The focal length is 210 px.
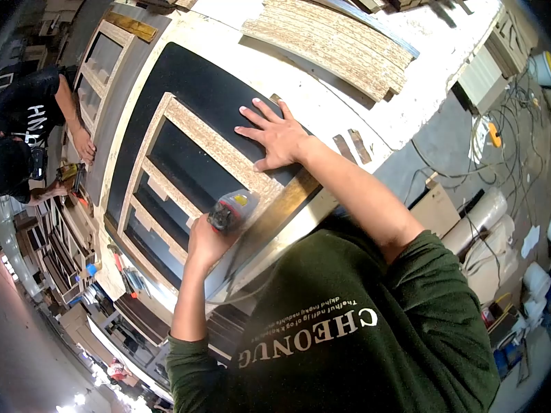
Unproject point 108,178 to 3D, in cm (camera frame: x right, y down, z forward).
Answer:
(-64.8, -11.2, 63.0)

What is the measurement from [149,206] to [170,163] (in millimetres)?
155

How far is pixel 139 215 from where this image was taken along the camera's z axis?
1.875 ft

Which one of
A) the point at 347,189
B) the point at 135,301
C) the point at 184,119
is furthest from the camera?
the point at 135,301

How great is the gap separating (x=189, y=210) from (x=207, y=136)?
19.0 cm

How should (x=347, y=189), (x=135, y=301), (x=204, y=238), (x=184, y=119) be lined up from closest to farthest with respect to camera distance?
(x=347, y=189) → (x=204, y=238) → (x=184, y=119) → (x=135, y=301)

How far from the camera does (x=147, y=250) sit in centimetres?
63.9

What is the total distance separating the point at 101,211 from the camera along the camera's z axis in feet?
2.336

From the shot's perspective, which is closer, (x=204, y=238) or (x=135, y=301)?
(x=204, y=238)

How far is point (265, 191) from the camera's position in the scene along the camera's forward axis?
16.83 inches

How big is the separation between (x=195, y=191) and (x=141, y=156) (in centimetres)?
20.3

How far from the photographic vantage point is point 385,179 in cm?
116.6

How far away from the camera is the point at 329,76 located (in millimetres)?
347

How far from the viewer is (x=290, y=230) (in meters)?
0.478

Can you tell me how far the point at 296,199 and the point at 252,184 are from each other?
9.5 cm

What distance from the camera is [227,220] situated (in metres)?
0.299

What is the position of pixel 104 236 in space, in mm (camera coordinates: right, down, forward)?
(-831, 140, 770)

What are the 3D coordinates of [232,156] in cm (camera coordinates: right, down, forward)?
(-8.7, -10.3, 42.3)

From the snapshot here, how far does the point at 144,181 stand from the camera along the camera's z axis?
1.762 feet

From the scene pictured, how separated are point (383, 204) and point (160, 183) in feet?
1.690

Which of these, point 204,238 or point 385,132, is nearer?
point 204,238

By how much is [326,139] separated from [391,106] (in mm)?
153
